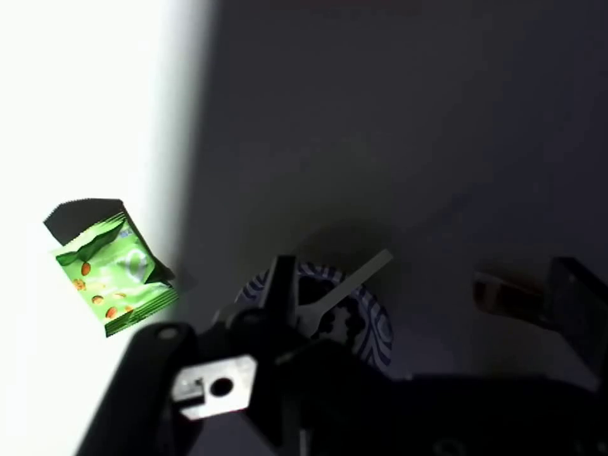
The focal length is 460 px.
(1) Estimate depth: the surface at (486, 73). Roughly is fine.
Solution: Around 353mm.
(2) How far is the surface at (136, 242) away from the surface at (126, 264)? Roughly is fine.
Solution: It comes to 27mm.
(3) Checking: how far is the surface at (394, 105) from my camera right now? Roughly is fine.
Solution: Depth: 375mm.
